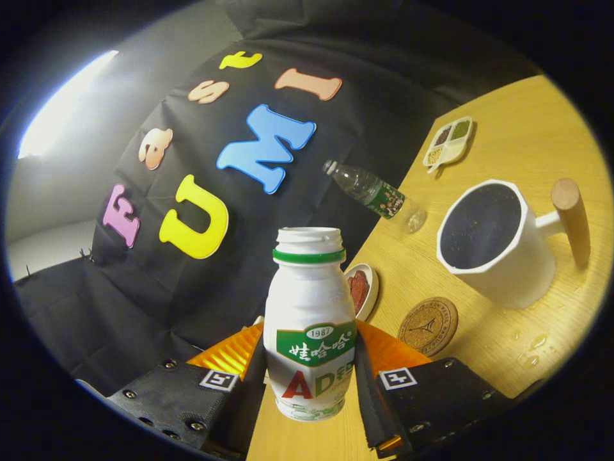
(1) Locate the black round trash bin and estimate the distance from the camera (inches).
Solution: I can't find the black round trash bin in this picture.
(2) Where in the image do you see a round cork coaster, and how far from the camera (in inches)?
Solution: <428, 325>, 7.9 in
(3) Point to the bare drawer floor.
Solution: I can't find the bare drawer floor in this picture.
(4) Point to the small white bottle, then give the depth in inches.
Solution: <309, 321>, 3.6 in
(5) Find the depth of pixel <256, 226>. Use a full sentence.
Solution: The distance from the camera to pixel <256, 226> is 30.4 in.
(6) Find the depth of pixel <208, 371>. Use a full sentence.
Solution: The depth of pixel <208, 371> is 2.4 in.
